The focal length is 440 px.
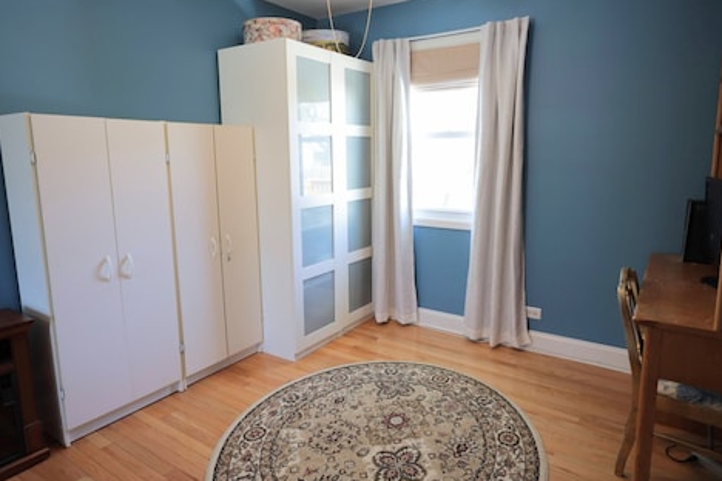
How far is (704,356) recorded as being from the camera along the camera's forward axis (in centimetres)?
156

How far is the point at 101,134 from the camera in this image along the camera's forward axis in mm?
2236

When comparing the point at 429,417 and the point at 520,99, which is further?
the point at 520,99

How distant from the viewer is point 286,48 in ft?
9.14

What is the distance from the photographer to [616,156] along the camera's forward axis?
111 inches

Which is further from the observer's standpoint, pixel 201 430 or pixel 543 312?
pixel 543 312

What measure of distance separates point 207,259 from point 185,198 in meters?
0.43

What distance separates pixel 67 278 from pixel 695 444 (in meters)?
3.11

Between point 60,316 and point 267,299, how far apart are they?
1322mm

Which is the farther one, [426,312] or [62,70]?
[426,312]

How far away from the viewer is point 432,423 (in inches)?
94.5

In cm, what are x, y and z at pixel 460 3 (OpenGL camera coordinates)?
(75, 177, -319)

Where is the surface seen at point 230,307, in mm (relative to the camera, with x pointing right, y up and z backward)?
(-891, -456, -3039)

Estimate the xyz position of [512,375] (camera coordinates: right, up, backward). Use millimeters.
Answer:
(1009, -890, -2914)

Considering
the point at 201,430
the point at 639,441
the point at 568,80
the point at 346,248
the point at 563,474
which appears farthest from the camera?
the point at 346,248

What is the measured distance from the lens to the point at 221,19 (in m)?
3.14

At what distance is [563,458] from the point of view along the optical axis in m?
2.12

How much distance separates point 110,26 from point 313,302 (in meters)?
2.19

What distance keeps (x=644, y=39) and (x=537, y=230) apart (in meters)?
1.36

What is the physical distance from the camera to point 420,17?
11.1 feet

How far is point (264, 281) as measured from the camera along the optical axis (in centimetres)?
323

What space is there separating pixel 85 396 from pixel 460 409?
6.56ft

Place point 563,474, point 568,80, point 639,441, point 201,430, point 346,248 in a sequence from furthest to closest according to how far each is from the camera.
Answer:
point 346,248 → point 568,80 → point 201,430 → point 563,474 → point 639,441
